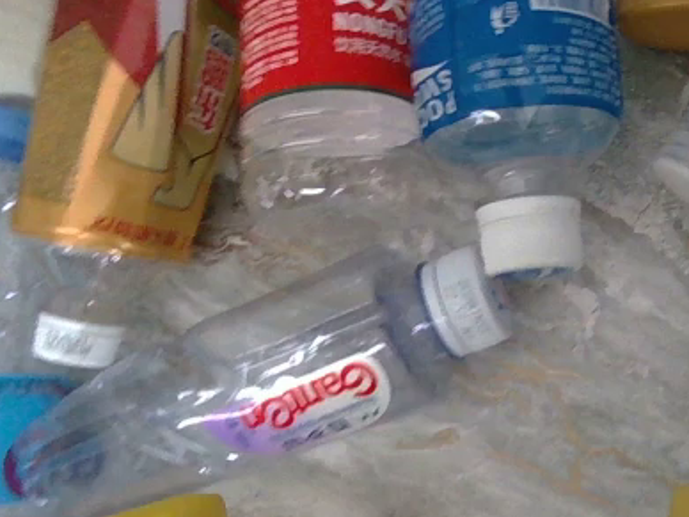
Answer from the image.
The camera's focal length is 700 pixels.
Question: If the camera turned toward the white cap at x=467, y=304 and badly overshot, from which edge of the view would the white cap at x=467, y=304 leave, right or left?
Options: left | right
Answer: left

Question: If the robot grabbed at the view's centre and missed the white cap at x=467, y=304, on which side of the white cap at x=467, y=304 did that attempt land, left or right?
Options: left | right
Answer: left

